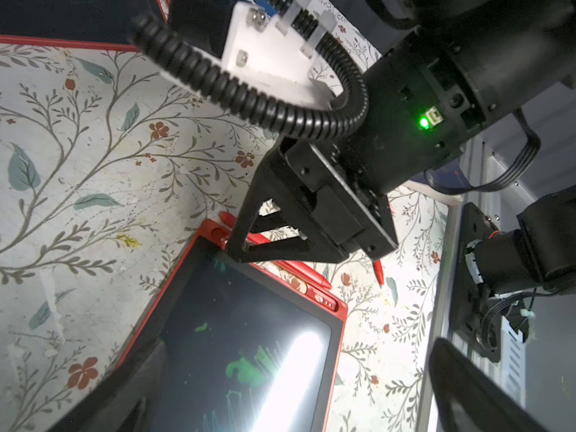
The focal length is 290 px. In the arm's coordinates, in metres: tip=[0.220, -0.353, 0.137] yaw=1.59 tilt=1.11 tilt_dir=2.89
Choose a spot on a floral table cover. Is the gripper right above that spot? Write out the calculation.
Floral table cover: at (60, 166)
Where the gripper would land: (208, 369)
Gap right in the image ~ -0.117 m
Gap up in the image ~ 0.107 m
Image right, in the arm's axes = (cos(yaw), sin(yaw)) = (cos(1.59), sin(1.59)) = (-0.019, 1.000)
Image up, in the arm's axes = (-sin(yaw), cos(yaw)) = (-1.000, -0.019)
Move = gap right * image right + gap up * image up = -0.117 * (-0.019, 1.000) + 0.107 * (-1.000, -0.019) = (-0.105, -0.119) m
New position = tip + move = (0.220, -0.353) + (-0.105, -0.119) = (0.115, -0.472) m
Distance to move = sqrt((-0.105)**2 + (-0.119)**2) = 0.159 m
Lined up (within 0.02 m)? 0.159 >= 0.02, so no
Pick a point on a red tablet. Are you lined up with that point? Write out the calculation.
Red tablet: at (251, 334)
Where the gripper would land: (208, 369)
Gap right in the image ~ 0.027 m
Gap up in the image ~ 0.020 m
Image right, in the arm's axes = (cos(yaw), sin(yaw)) = (cos(1.59), sin(1.59)) = (-0.019, 1.000)
Image up, in the arm's axes = (-sin(yaw), cos(yaw)) = (-1.000, -0.019)
Move = gap right * image right + gap up * image up = 0.027 * (-0.019, 1.000) + 0.020 * (-1.000, -0.019) = (-0.021, 0.027) m
New position = tip + move = (0.220, -0.353) + (-0.021, 0.027) = (0.199, -0.326) m
Distance to move = sqrt((-0.021)**2 + 0.027**2) = 0.034 m
Lined up (within 0.02 m)? 0.034 >= 0.02, so no
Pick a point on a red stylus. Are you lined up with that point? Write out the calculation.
Red stylus: at (309, 272)
Where the gripper would land: (208, 369)
Gap right in the image ~ 0.075 m
Gap up in the image ~ 0.070 m
Image right, in the arm's axes = (cos(yaw), sin(yaw)) = (cos(1.59), sin(1.59)) = (-0.019, 1.000)
Image up, in the arm's axes = (-sin(yaw), cos(yaw)) = (-1.000, -0.019)
Move = gap right * image right + gap up * image up = 0.075 * (-0.019, 1.000) + 0.070 * (-1.000, -0.019) = (-0.071, 0.074) m
New position = tip + move = (0.220, -0.353) + (-0.071, 0.074) = (0.149, -0.279) m
Distance to move = sqrt((-0.071)**2 + 0.074**2) = 0.103 m
Lined up (within 0.02 m)? 0.103 >= 0.02, so no
